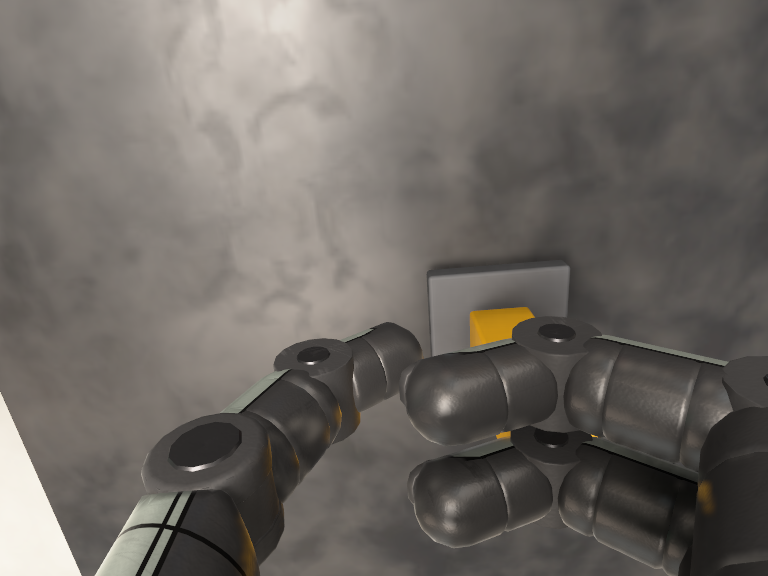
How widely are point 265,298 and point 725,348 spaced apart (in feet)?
0.83

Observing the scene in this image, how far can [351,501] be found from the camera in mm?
300

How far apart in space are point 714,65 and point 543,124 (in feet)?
0.25

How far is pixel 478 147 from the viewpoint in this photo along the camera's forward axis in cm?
22.2

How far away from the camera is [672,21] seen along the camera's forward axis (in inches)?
8.03

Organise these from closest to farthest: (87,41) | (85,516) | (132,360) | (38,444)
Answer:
1. (87,41)
2. (132,360)
3. (38,444)
4. (85,516)

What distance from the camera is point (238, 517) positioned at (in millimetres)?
70

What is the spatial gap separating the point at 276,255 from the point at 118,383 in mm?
121

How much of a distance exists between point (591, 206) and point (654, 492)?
178 mm

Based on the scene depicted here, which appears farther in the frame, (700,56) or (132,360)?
(132,360)

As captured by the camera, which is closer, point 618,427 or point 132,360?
point 618,427

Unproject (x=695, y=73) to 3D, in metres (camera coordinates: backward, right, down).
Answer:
(-0.211, 0.138, -0.095)

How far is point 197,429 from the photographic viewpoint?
84 millimetres

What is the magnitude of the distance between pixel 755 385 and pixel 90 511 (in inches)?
14.11

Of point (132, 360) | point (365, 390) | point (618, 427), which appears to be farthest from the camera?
point (132, 360)

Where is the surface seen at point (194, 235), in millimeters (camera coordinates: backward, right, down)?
(-237, -94, -26)

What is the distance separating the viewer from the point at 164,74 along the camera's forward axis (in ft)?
0.69

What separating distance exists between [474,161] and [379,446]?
0.17 m

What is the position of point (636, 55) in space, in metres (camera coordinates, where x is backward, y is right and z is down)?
(-0.209, 0.111, -0.102)

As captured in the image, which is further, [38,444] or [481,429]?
[38,444]

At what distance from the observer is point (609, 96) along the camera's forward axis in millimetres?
215

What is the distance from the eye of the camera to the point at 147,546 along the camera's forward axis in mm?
61

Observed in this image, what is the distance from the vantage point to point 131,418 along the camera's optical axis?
277 millimetres
